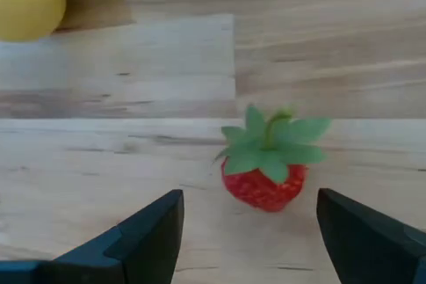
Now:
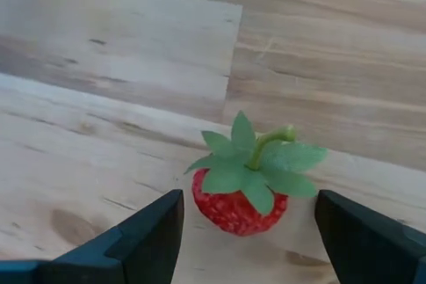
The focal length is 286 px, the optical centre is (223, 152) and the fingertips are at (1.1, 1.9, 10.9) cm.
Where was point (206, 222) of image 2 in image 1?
[240, 205]
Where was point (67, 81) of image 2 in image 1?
[105, 112]
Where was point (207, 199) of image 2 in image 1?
[234, 183]
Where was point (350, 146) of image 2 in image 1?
[354, 111]
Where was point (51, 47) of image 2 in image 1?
[87, 88]
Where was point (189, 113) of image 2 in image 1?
[208, 116]
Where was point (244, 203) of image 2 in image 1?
[264, 179]
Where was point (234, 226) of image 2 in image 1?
[262, 201]
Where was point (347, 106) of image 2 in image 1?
[346, 77]
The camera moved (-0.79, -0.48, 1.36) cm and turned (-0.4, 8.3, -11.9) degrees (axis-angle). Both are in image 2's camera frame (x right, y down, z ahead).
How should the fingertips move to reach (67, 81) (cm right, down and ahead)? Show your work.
Same point in image 1: (105, 112)
Lens distortion: small
Without the rotation = (105, 112) rotated by (0.4, -8.3, 11.9) degrees = (65, 77)
Parallax in y = 77 − 81 = -4 px, too small to triangulate
Estimated depth ≈ 12.2 cm
Right of the camera = (x − centre x) × depth ÷ focal length = (67 − 223) × 12.2 ÷ 286 = -6.7 cm
Down from the camera = (y − centre y) × depth ÷ focal length = (81 − 152) × 12.2 ÷ 286 = -3.0 cm
Offset = (right, down, depth) − fingertips = (-6.7, -3.0, 12.2) − (1.1, 1.9, 10.9) = (-7.8, -4.9, 1.3) cm
Is that point where the fingertips would close? no
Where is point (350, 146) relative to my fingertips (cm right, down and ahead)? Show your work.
Same point in image 1: (354, 111)
Lens distortion: small
Without the rotation = (354, 111) rotated by (0.4, -8.3, 11.9) degrees = (312, 134)
Parallax in x = 312 − 350 = -38 px
Pixels from centre = 312 − 223 = 89 px
Depth = (focal length × move right − pixels from centre × move ahead) ÷ parallax = (286 × (-0.79) − 89 × 1.36) ÷ (-38) = (-225.94 − 121.04) ÷ (-38) = -346.98 ÷ (-38) = 9.1 cm
Right of the camera = (x − centre x) × depth ÷ focal length = (350 − 223) × 9.1 ÷ 286 = 4.0 cm
Down from the camera = (y − centre y) × depth ÷ focal length = (146 − 152) × 9.1 ÷ 286 = -0.2 cm
Offset = (right, down, depth) − fingertips = (4.0, -0.2, 9.1) − (1.1, 1.9, 10.9) = (2.9, -2.1, -1.8) cm
Is that point where the fingertips would close? no
